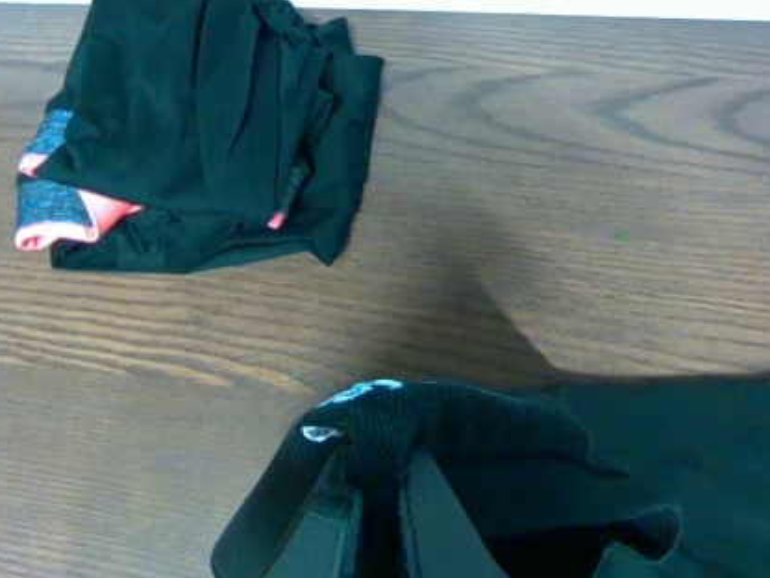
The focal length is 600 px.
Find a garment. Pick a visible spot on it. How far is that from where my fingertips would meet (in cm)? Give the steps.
Where the fingertips would meet: at (361, 473), depth ≈ 9.5 cm
Garment: at (217, 95), depth ≈ 39.1 cm
Forward = object depth - fingertip depth = 39.1 - 9.5 = 29.6 cm
Right of the fingertips ≈ -9.7 cm
Down from the fingertips ≈ -14.1 cm
Total distance = sqrt(forward^2 + right^2 + down^2) = sqrt(29.6^2 + (-9.7)^2 + (-14.1)^2) = 34.2 cm
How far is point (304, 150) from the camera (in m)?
0.430
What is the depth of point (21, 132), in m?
0.529
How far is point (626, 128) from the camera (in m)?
0.480
